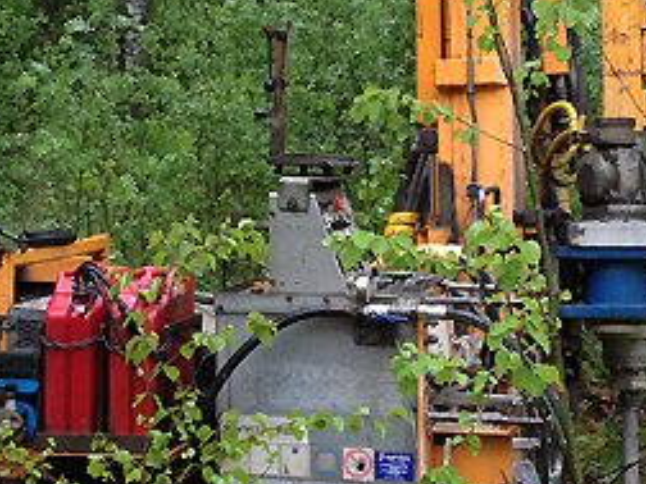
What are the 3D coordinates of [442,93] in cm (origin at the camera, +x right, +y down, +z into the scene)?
(57, -72, 614)

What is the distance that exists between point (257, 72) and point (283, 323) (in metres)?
5.92

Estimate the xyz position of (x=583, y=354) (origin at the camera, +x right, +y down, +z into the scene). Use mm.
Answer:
(1394, 599, 6932)

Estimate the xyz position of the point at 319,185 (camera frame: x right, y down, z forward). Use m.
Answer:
(-0.02, -0.23, 5.16)

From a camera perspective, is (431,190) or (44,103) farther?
(44,103)

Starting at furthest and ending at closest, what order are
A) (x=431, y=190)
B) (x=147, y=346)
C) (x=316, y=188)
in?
(x=431, y=190)
(x=316, y=188)
(x=147, y=346)

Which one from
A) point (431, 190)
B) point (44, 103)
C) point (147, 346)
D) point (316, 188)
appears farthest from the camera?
point (44, 103)

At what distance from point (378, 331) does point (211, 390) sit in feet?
2.23

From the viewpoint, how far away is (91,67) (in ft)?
34.0

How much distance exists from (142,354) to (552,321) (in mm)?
1229

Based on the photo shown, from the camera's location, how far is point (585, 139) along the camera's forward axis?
5133 mm

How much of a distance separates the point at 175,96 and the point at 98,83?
2.12 feet

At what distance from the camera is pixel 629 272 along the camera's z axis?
18.8ft

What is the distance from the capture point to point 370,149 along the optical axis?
1082 centimetres

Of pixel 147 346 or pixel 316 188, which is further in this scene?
pixel 316 188

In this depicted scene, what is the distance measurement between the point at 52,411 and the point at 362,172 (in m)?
5.32

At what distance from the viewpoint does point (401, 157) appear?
9.22m

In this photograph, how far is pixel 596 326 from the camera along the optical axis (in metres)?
5.85

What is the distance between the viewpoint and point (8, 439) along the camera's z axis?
4.04 meters

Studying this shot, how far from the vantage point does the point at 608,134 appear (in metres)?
4.99

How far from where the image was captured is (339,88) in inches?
407

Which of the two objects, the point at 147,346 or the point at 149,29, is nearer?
the point at 147,346

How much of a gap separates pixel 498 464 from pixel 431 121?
7.33ft
